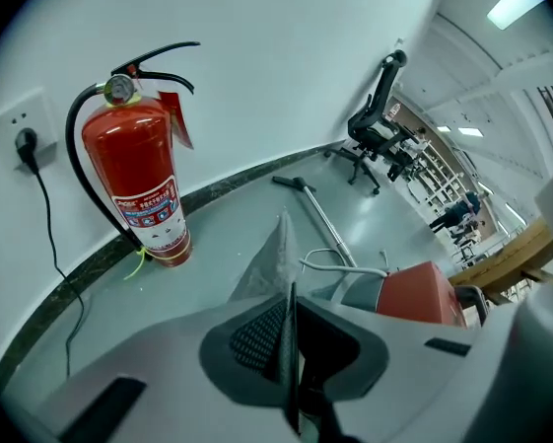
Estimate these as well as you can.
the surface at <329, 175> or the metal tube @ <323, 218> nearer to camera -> metal tube @ <323, 218>
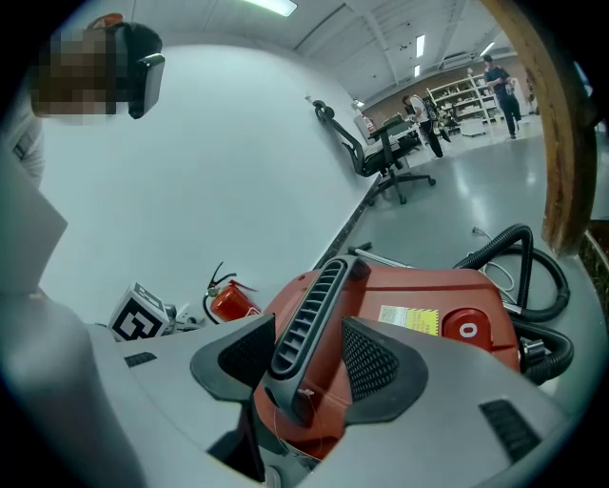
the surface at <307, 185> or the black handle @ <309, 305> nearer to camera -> black handle @ <309, 305>
